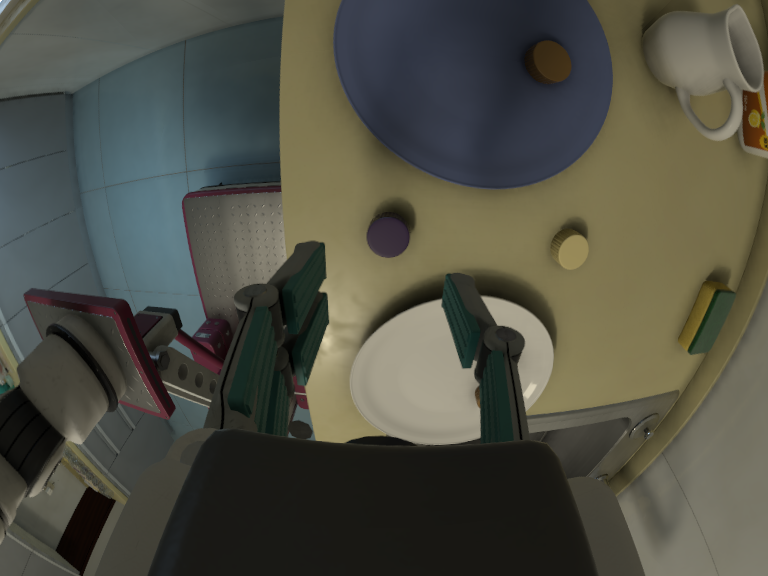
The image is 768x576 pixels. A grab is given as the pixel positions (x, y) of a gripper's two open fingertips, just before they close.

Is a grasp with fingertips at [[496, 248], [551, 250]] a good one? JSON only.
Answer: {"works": false, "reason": "finger_hits_object"}

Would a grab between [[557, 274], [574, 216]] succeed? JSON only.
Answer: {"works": true}

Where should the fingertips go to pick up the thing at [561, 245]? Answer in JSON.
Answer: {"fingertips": [[549, 271], [582, 220]]}

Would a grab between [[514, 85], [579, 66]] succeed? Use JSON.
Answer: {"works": true}

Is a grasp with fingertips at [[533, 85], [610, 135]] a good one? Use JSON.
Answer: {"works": false, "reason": "finger_hits_object"}

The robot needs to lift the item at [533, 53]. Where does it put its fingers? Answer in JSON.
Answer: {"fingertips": [[526, 32], [560, 96]]}

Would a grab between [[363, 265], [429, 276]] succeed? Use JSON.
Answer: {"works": false, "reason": "misses"}

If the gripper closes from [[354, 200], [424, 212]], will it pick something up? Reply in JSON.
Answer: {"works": false, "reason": "slips"}

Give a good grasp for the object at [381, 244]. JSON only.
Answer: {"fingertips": [[353, 231], [422, 234]]}

